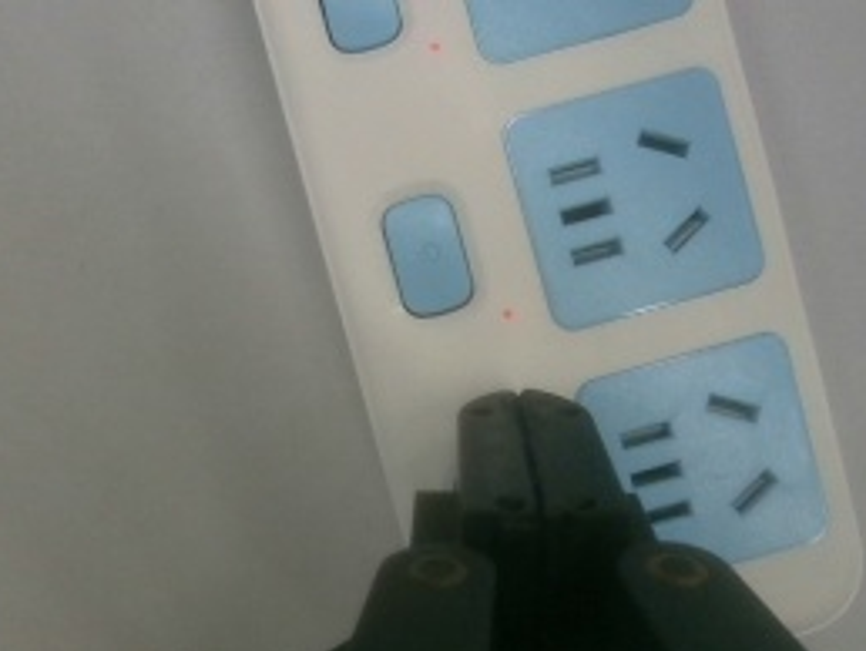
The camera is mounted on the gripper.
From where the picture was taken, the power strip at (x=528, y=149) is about 0.11m away.
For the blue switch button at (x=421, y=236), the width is 0.01m.
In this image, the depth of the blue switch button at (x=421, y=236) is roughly 0.11m.
